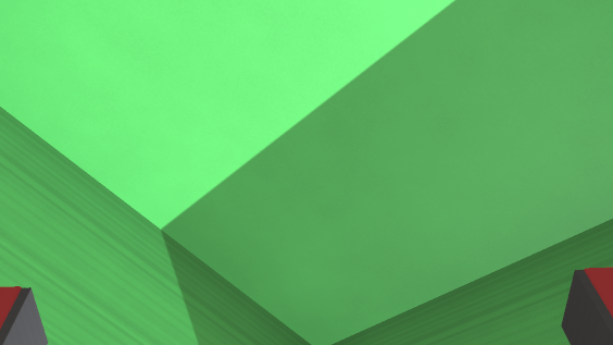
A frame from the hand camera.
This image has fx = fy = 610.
Distance between end-effector fingertips and the spot at pixel (76, 232)? Use mm.

153 mm, roughly.

Ignoring left-right and up-down, how far ahead of the fingers along the approach axis is the bin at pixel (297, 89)? Use mm.

Estimated 104 mm.

What lateral correction lines the TCP up with the spot at pixel (375, 189)? Use mm.

It's 28 mm right.

